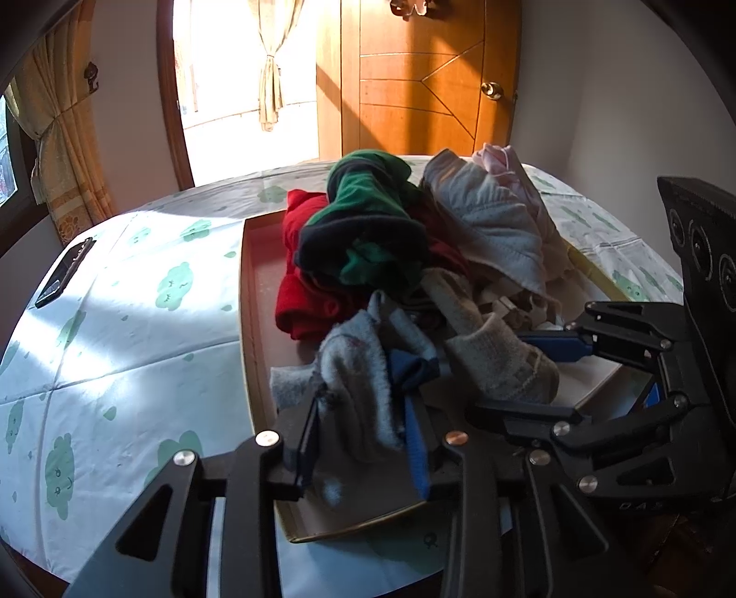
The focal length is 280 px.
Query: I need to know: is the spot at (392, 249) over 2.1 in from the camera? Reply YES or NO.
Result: YES.
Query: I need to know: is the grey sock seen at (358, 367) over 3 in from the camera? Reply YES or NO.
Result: YES.
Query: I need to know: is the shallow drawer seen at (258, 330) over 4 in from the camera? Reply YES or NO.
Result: YES.
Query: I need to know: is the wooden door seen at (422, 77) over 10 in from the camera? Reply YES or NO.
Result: YES.
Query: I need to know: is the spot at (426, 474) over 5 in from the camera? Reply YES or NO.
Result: NO.
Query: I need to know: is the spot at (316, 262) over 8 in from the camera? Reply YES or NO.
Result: NO.
